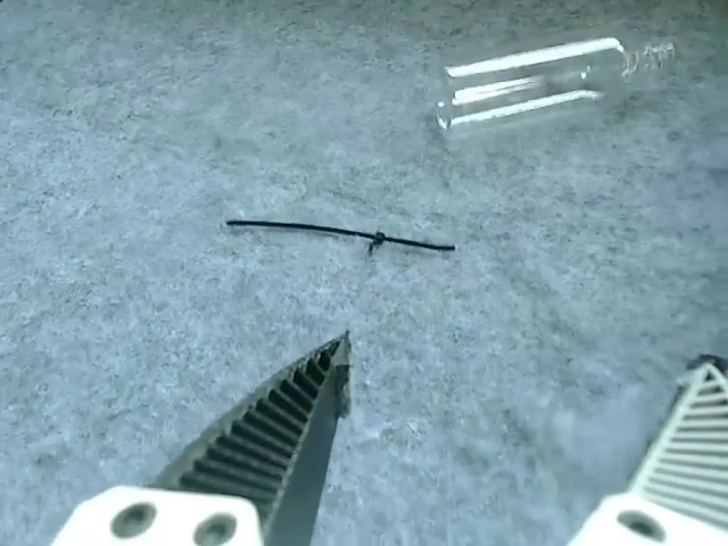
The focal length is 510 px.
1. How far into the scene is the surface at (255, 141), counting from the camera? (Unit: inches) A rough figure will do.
11 inches
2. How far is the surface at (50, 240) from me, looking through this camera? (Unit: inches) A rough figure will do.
10 inches
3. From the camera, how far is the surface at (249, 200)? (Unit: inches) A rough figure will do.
10 inches
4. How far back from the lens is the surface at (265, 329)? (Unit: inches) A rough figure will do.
9 inches
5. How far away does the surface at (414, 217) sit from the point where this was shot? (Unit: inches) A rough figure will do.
9 inches
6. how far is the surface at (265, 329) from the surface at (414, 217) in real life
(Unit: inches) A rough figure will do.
3 inches
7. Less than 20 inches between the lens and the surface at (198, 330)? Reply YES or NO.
YES
